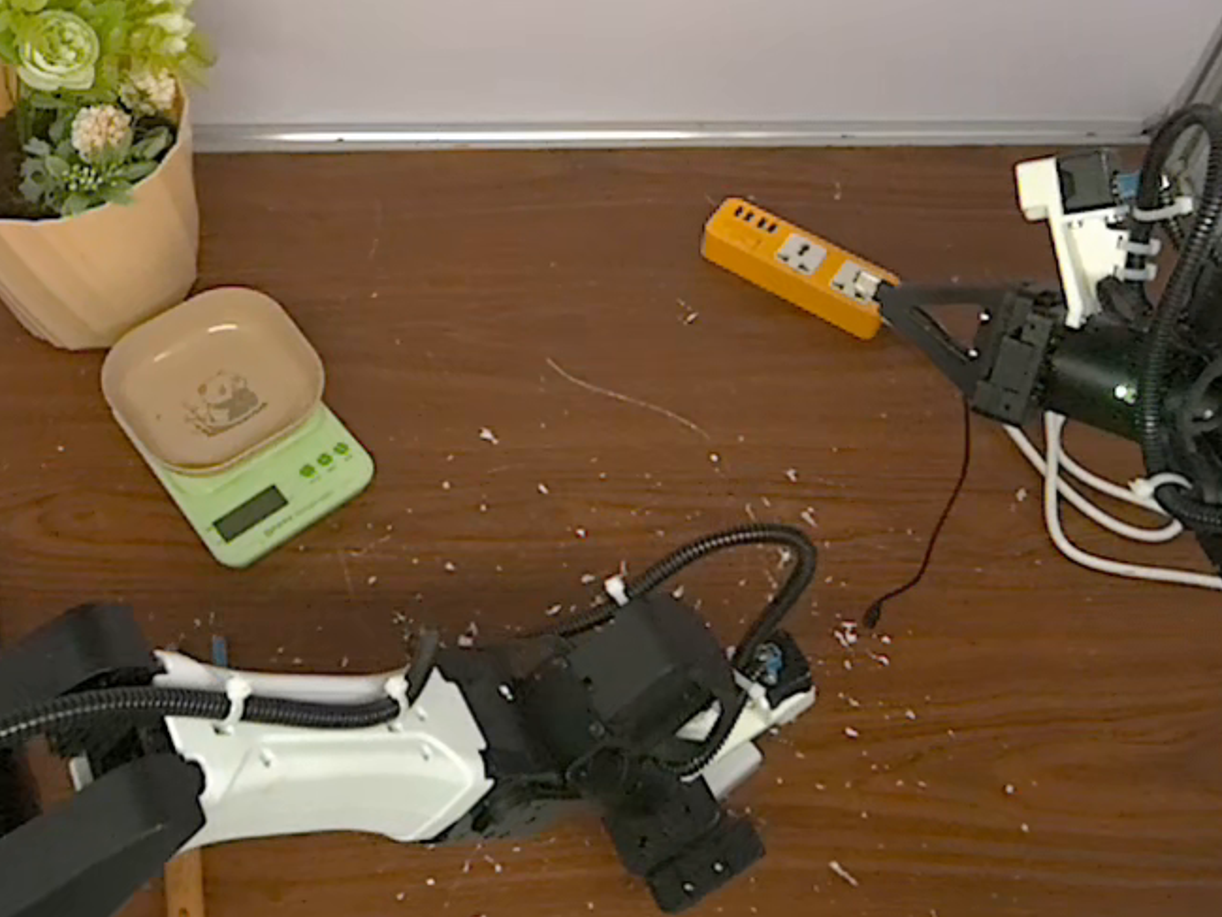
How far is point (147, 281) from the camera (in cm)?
100.7
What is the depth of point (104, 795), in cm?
45.6
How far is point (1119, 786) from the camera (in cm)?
87.6
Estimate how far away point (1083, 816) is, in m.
0.857
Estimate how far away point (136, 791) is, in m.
0.455
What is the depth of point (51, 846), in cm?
45.2
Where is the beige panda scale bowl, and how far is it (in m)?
(213, 375), 1.028 m
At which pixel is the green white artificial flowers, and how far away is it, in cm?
(91, 14), 94.0 cm
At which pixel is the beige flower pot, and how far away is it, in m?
(127, 272), 0.992 m
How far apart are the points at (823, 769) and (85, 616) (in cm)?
56.4
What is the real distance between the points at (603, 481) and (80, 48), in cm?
48.5
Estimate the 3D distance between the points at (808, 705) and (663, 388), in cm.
34.2
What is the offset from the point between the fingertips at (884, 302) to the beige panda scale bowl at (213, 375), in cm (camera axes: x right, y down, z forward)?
-43.0, 6.2, 23.5
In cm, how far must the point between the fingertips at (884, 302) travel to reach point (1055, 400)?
11.1
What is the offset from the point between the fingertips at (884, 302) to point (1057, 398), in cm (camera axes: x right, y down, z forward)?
6.8, 4.8, -7.4
